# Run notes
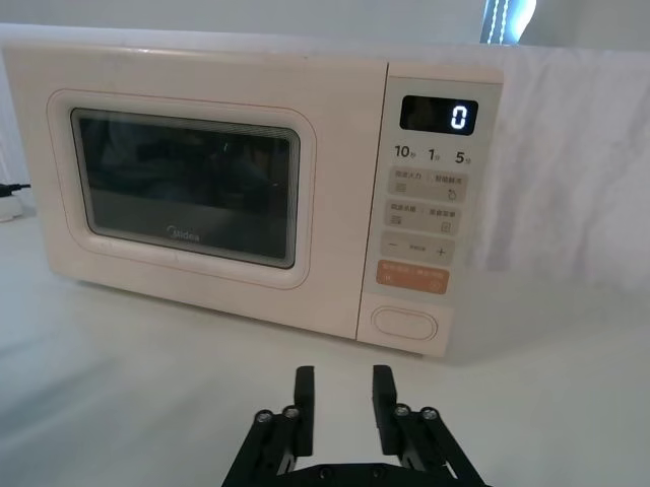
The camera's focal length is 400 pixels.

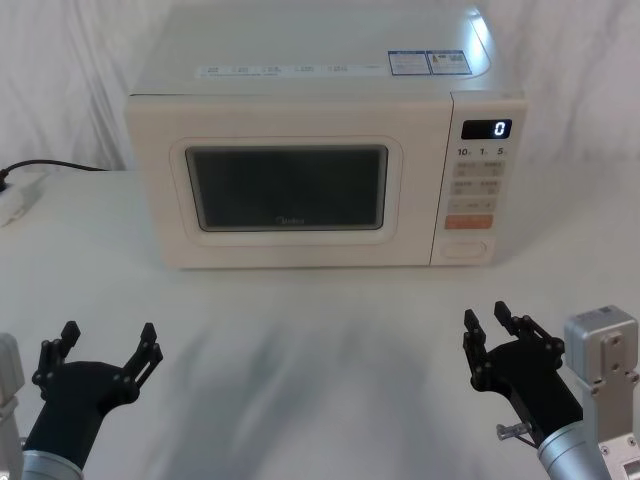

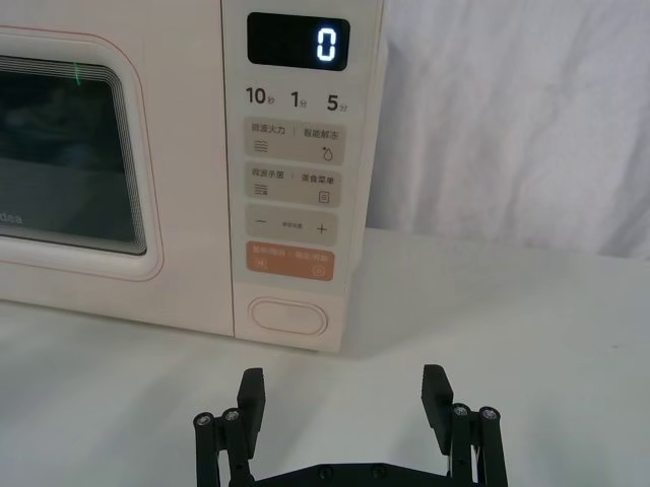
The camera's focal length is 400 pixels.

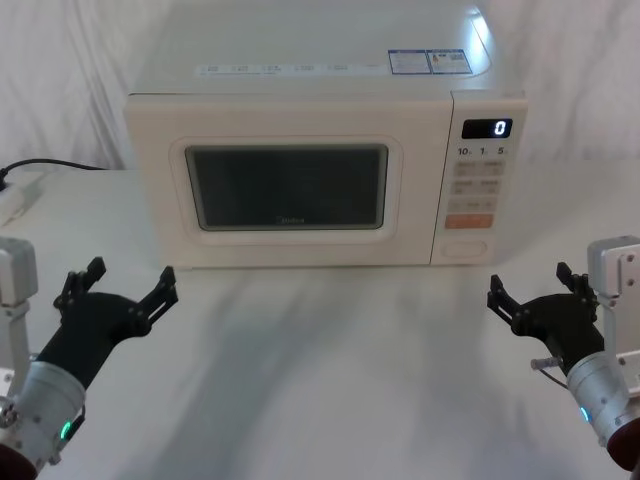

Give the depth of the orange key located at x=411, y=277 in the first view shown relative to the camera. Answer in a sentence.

I'd say 33.1 cm.

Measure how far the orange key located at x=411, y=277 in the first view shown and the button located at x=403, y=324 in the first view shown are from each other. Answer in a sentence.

It comes to 4.6 cm.

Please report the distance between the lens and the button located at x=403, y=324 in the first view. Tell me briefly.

34.9 cm from the camera.

